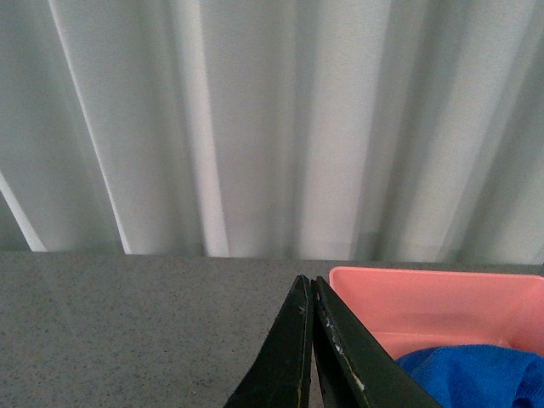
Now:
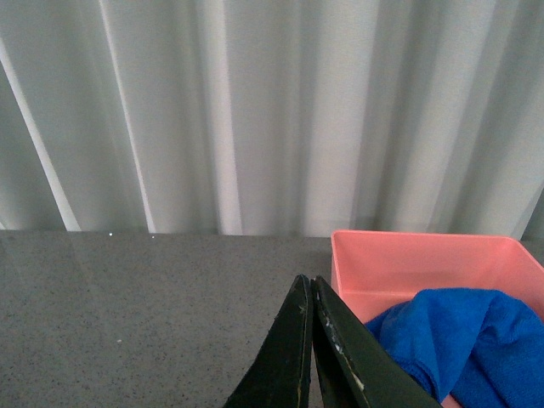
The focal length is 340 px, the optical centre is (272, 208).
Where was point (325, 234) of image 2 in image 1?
[323, 256]
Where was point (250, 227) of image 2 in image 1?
[237, 248]
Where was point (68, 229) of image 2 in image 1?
[32, 250]
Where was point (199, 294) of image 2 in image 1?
[174, 335]
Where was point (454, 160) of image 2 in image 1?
[473, 177]
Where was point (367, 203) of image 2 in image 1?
[370, 222]
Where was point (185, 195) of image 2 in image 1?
[164, 212]
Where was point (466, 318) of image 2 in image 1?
[496, 390]
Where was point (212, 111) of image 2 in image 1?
[190, 119]
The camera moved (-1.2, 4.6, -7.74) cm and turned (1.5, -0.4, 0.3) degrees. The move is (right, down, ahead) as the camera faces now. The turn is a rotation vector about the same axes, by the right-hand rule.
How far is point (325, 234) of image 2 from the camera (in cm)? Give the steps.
In image 1: (323, 256)
Lens distortion: small
With the camera's turn undone = (323, 256) rotated by (-1.5, 0.4, -0.3) degrees = (326, 265)
Parallax in y = 265 - 234 = 31 px
Pixels from centre = 265 - 208 = 57 px
Depth = (focal length × move down - pixels from centre × move ahead) / parallax = (340 × 4.6 - 57 × (-7.74)) / 31 = (1564 - (-441.18)) / 31 = 2005.18 / 31 = 64.7 cm
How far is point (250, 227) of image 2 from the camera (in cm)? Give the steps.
In image 1: (237, 248)
Lens distortion: small
With the camera's turn undone = (237, 248) rotated by (-1.5, 0.4, -0.3) degrees = (240, 257)
Parallax in y = 257 - 227 = 30 px
Pixels from centre = 257 - 208 = 49 px
Depth = (focal length × move down - pixels from centre × move ahead) / parallax = (340 × 4.6 - 49 × (-7.74)) / 30 = (1564 - (-379.26)) / 30 = 1943.26 / 30 = 64.8 cm
